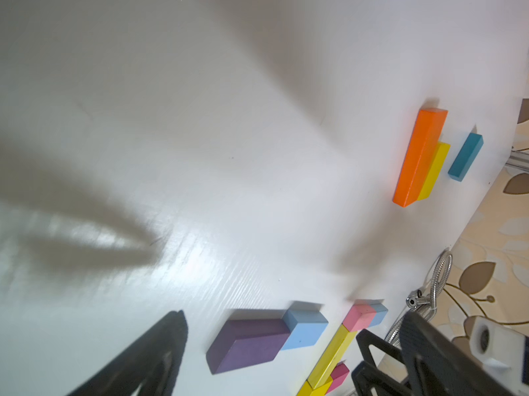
Please determine how far apart the short yellow block at <344, 336> and the orange block at <430, 121> are. Roughly is fine. Use a full sentence. Answer: The distance of the short yellow block at <344, 336> from the orange block at <430, 121> is about 10 in.
Please tell me whether the pink block at <359, 317> or the light blue block at <306, 323> is farther from the camera. Use a full sentence. Answer: Comparing the pink block at <359, 317> with the light blue block at <306, 323>, the object at greater depth is the pink block.
In this picture, how far from the camera is the short yellow block at <344, 336>? Roughly is fine. Use a full sentence. Answer: The short yellow block at <344, 336> has a depth from the camera of 11 in.
Could you figure out which of the purple block at <249, 342> and the orange block at <430, 121> is farther away? Use a full sentence. Answer: Of the purple block at <249, 342> and the orange block at <430, 121>, the camera is farther from the orange block.
